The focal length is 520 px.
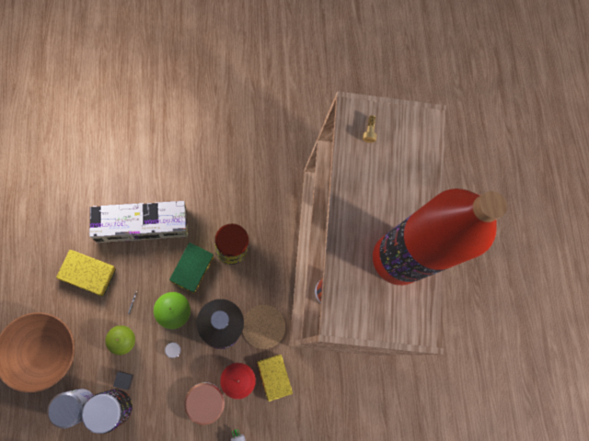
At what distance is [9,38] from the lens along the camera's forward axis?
129.2 cm

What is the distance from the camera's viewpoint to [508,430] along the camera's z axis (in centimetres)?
120.4

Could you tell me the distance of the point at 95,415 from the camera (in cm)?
97.6

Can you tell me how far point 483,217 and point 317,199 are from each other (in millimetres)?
532

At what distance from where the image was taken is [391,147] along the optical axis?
35.86 inches

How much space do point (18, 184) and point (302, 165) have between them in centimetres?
68.1

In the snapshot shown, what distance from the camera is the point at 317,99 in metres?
1.357

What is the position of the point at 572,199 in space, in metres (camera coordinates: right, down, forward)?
(0.712, -0.053, 1.375)

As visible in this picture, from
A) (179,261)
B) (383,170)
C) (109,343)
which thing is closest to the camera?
(383,170)

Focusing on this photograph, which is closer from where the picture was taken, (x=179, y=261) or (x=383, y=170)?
(x=383, y=170)

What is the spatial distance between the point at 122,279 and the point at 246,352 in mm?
327

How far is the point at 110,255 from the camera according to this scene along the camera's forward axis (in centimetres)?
118.7

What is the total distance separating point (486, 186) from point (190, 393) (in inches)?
34.66

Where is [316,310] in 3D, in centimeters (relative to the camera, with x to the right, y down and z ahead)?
(4.2, 17.4, 101.4)

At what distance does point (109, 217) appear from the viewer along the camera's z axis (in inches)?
45.01

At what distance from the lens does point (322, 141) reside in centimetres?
110.8

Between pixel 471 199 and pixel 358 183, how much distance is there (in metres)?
0.311

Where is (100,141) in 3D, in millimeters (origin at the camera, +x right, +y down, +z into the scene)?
(-475, -195, 1254)

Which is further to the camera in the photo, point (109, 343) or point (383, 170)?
point (109, 343)

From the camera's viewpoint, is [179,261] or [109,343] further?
[179,261]

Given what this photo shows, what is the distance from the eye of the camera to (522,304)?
1.285 metres

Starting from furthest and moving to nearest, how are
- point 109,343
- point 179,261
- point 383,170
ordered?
point 179,261 → point 109,343 → point 383,170

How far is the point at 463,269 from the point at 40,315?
977mm
